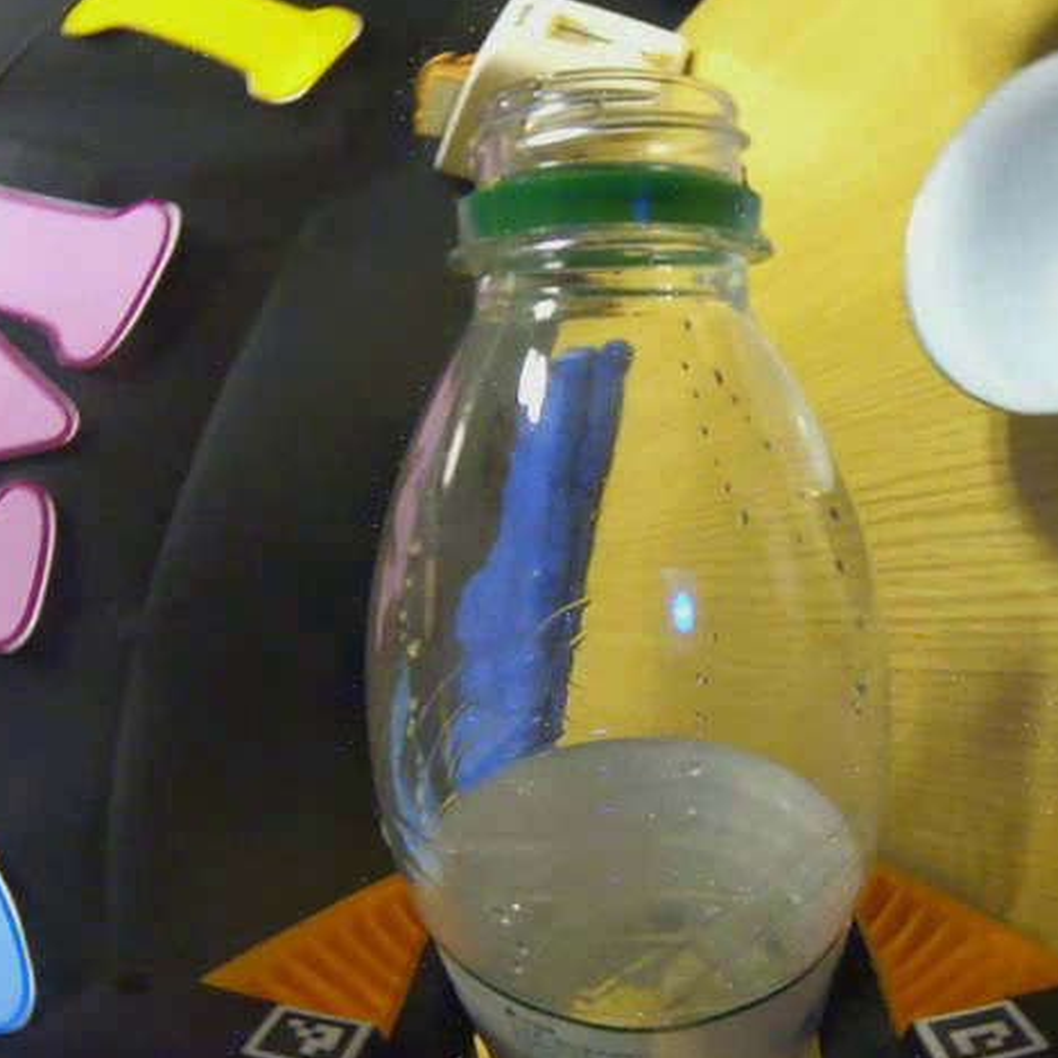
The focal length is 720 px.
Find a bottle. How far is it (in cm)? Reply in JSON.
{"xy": [629, 649], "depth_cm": 6.9}
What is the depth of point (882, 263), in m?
0.256
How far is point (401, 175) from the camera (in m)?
0.553
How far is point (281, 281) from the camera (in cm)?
48.1
